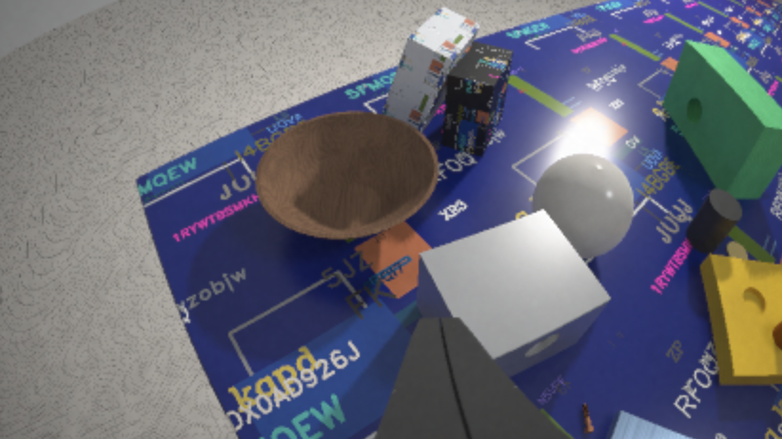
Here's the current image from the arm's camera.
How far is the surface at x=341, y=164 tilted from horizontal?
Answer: Approx. 44 deg
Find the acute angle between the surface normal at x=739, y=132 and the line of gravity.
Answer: Approx. 90 deg
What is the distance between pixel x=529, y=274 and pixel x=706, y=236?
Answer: Approx. 17.7 cm
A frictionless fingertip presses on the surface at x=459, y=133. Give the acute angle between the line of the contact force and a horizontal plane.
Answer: Approx. 0 deg
